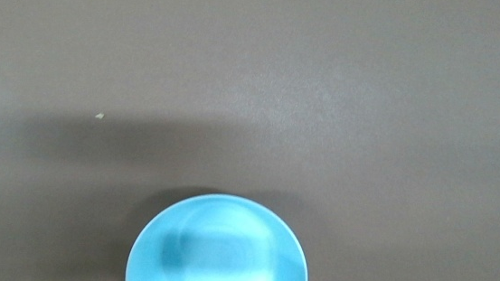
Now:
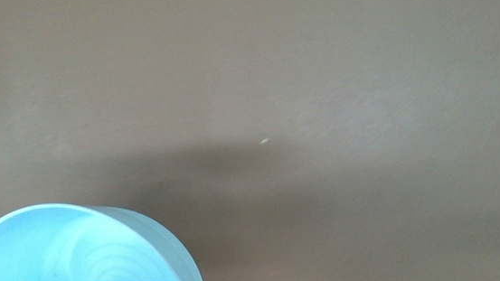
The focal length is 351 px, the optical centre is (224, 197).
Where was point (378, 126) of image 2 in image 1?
[244, 117]
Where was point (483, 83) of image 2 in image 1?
[364, 87]
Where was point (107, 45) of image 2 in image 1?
out of view
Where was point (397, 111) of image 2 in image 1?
[267, 103]
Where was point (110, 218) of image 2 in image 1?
moved
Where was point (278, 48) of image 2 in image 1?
out of view
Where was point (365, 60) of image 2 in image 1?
[237, 32]
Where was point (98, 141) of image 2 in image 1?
out of view
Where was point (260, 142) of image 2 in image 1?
[98, 116]
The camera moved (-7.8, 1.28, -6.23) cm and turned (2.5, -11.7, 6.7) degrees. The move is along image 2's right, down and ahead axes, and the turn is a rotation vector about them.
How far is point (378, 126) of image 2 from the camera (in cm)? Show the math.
In image 1: (244, 117)
Lens distortion: small
Without the rotation = (244, 117) rotated by (-2.5, 11.7, -6.7) degrees = (308, 125)
Parallax in x = 308 − 378 = -70 px
Pixels from centre = 308 − 224 = 84 px
Depth = (focal length × move right − pixels from centre × move ahead) ÷ parallax = (351 × (-7.8) − 84 × (-6.23)) ÷ (-70) = (-2737.8 − (-523.32)) ÷ (-70) = -2214.48 ÷ (-70) = 31.6 cm
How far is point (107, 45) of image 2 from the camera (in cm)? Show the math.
In image 1: out of view, so can't triangulate
Depth by eye ≈ 34.2 cm
